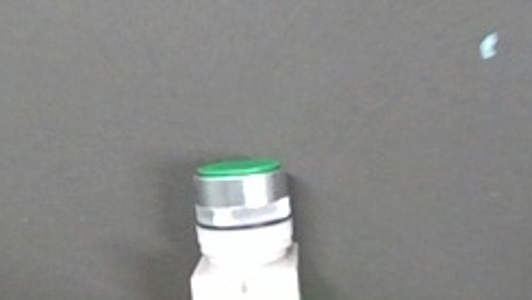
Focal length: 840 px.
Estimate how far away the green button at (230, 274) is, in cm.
23.9
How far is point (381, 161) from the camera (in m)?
0.263
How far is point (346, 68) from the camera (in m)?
0.256
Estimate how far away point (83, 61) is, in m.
0.256
